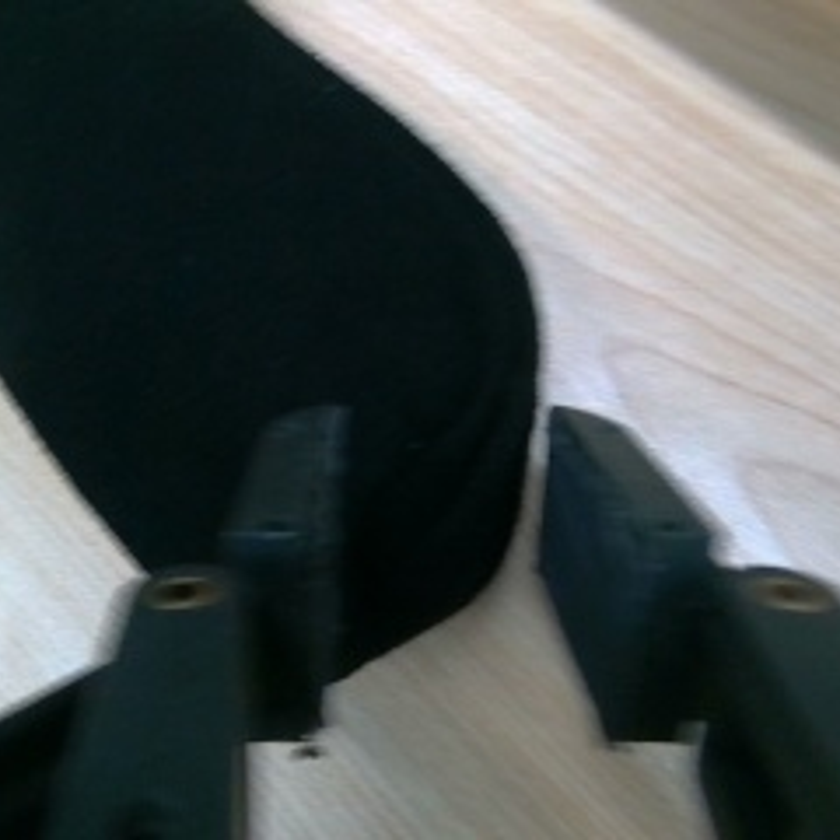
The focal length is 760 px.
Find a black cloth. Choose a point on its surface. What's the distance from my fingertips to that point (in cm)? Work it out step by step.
Where the fingertips would meet: at (436, 463), depth ≈ 11.2 cm
Black cloth: at (215, 253), depth ≈ 12.9 cm
Forward = object depth - fingertip depth = 12.9 - 11.2 = 1.7 cm
Right of the fingertips ≈ -3.6 cm
Down from the fingertips ≈ -3.5 cm
Total distance = √(forward² + right² + down²) = √(1.7² + (-3.6)² + (-3.5)²) = 5.3 cm
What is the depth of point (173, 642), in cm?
6.2
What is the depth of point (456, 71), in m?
0.144
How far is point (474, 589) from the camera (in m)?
0.111
